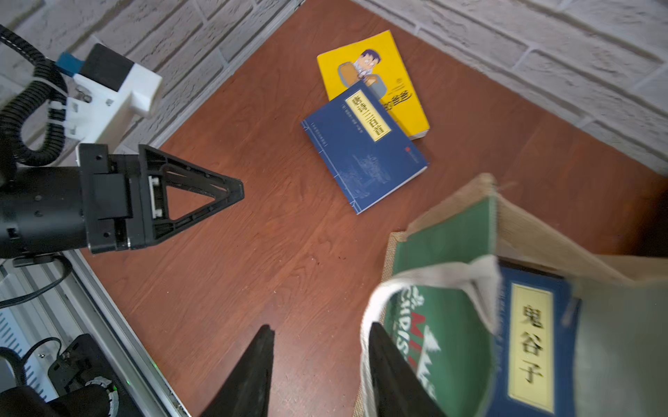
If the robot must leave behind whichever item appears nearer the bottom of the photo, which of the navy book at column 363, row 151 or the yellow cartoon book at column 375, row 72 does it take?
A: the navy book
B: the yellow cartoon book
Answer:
B: the yellow cartoon book
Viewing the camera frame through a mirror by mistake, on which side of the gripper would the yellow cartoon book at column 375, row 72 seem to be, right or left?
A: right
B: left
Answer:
B: left
